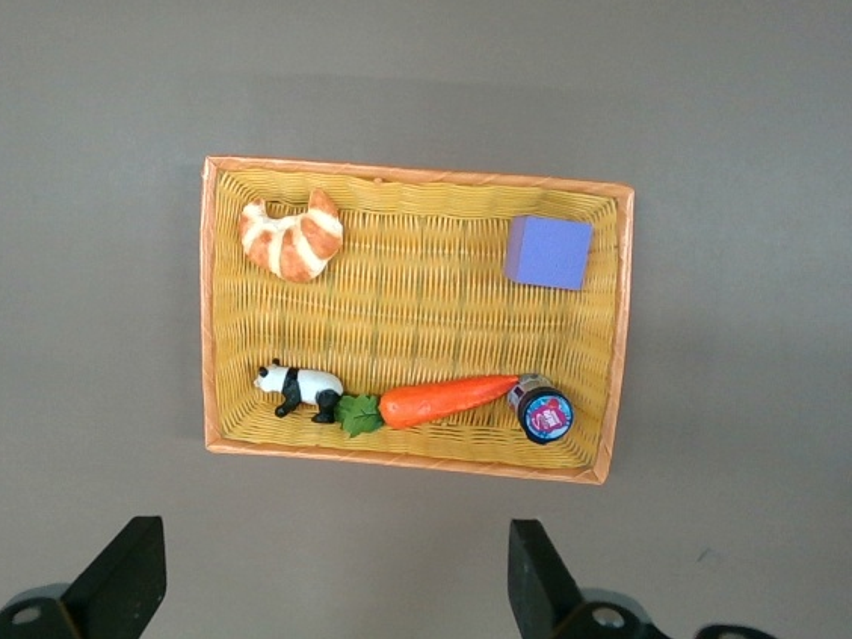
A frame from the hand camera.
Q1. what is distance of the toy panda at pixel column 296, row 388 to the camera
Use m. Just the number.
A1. 0.595

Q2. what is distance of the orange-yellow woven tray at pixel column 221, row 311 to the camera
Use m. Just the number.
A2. 0.578

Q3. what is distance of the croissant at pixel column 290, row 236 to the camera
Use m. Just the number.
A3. 0.559

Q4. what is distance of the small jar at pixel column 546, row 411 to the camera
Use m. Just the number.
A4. 0.528

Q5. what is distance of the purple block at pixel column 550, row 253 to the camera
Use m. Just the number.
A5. 0.532

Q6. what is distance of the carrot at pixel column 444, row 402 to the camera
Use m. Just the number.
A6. 0.591

